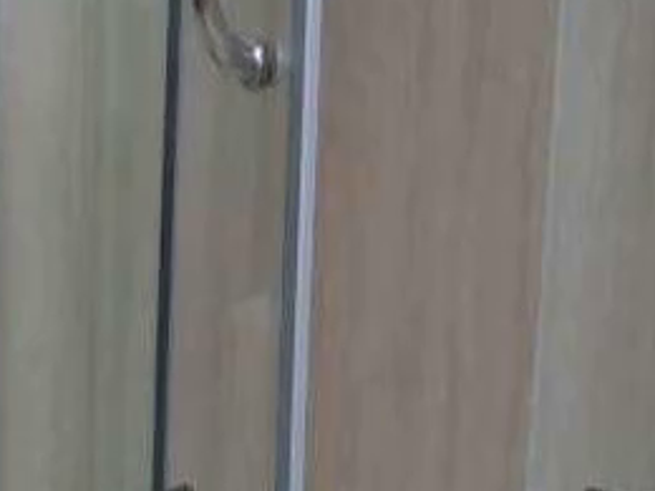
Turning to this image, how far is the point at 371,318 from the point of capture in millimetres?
1071

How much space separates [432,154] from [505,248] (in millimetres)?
186

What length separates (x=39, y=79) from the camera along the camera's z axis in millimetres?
761

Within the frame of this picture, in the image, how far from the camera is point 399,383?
111.1 centimetres

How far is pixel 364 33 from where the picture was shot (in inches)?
40.34

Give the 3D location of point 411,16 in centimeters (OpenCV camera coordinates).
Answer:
(11.3, -22.6, 106.8)

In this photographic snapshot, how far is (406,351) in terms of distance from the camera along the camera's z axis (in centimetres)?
111.5

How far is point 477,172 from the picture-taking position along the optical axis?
3.824 ft

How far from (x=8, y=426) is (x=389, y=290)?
50.4 cm

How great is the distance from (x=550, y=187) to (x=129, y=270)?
0.687 m

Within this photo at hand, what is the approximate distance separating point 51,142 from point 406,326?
524 millimetres

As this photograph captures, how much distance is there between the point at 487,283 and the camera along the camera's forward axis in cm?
119.6

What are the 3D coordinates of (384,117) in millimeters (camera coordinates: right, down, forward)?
(75, -126, 1056)

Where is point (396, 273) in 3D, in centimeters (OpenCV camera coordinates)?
(9.5, 2.7, 109.1)

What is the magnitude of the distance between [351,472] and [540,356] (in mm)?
360

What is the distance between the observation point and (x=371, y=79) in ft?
3.401

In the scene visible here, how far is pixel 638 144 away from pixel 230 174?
59.1 centimetres

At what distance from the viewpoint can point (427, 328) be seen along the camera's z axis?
1.131m
